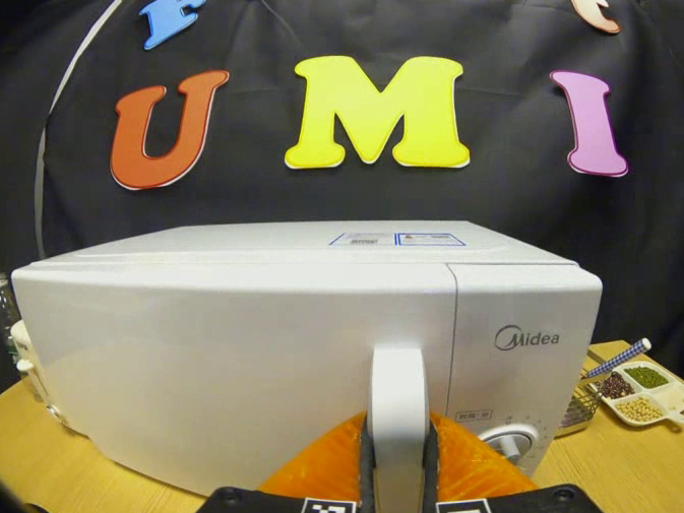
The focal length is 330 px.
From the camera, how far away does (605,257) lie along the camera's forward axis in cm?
50.6

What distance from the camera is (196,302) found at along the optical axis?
138mm

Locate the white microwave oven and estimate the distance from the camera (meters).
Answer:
(244, 354), 0.140 meters

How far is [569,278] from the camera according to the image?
0.12m

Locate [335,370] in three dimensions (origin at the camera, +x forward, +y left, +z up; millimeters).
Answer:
(135, 4, -56)

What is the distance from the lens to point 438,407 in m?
0.13

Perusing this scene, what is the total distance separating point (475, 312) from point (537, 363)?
0.05 m

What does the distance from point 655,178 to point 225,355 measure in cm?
84.2

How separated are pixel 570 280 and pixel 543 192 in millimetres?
536

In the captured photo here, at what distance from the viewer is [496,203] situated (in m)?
0.55

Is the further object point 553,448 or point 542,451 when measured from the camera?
point 553,448

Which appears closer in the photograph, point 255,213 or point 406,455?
point 406,455

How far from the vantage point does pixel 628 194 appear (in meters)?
0.48

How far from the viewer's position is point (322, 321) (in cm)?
13.1

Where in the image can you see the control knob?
[510, 440]

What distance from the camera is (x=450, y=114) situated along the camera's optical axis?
0.54 m

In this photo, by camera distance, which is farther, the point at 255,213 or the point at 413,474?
the point at 255,213

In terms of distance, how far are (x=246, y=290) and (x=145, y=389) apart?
114mm

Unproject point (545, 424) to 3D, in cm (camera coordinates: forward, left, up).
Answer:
(12.6, -10.5, -10.3)
